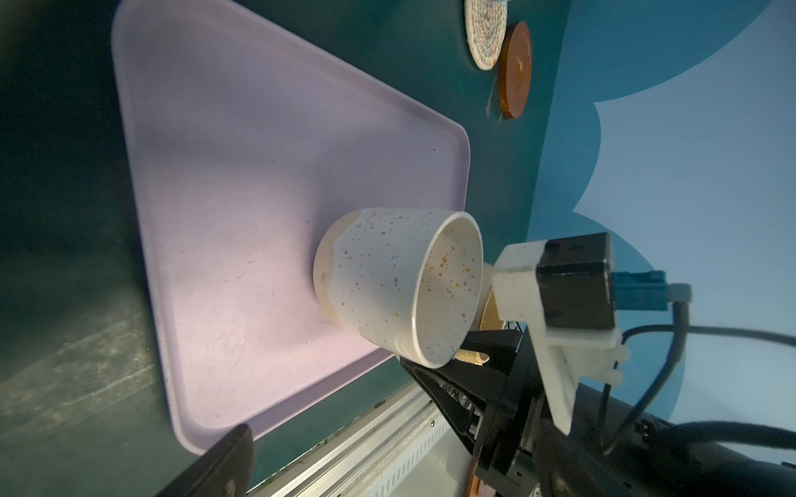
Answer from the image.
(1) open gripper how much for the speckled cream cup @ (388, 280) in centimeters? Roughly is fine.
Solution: approx. 12 cm
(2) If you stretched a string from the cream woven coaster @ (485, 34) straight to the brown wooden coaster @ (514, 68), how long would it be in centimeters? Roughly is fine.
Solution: approx. 10 cm
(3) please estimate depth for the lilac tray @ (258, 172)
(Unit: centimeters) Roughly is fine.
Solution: approx. 16 cm
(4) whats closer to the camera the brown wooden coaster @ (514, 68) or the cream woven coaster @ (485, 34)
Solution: the cream woven coaster
